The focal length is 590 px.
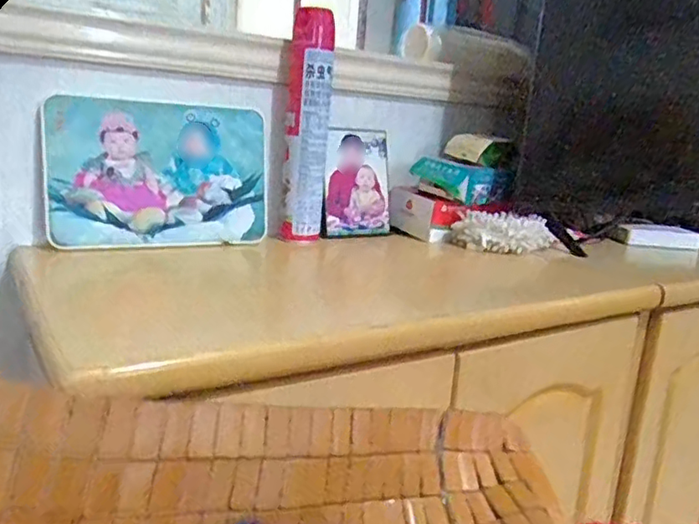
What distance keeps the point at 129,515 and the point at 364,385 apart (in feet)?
0.739

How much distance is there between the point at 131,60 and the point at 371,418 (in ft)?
1.905

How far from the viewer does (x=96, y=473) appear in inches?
15.65

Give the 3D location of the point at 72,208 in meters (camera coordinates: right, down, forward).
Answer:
(-0.355, -0.068, 0.755)

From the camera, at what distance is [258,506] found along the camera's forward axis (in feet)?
1.559

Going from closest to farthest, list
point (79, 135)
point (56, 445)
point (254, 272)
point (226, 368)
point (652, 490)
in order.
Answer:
point (56, 445)
point (226, 368)
point (79, 135)
point (254, 272)
point (652, 490)

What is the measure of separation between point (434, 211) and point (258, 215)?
30.4 cm

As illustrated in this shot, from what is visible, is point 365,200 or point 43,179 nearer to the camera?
point 43,179

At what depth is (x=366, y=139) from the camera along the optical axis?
1.002m

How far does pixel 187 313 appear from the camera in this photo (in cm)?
84.4

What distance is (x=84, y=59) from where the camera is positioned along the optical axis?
2.549 ft

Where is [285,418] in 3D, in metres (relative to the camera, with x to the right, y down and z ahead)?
(-0.054, 0.131, 0.497)

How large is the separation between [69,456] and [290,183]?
572 mm

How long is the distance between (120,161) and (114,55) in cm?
14.7

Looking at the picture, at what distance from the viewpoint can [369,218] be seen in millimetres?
1021

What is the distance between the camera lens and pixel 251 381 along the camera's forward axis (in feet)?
1.563

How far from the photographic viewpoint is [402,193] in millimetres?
1036

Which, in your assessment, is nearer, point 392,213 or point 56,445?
point 56,445

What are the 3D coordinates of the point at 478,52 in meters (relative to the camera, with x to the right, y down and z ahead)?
(0.258, -0.420, 1.193)

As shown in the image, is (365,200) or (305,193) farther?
(365,200)

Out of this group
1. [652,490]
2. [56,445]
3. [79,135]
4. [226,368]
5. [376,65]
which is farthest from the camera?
[652,490]

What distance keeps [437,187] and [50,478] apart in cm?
74.3

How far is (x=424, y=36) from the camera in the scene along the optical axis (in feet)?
3.531
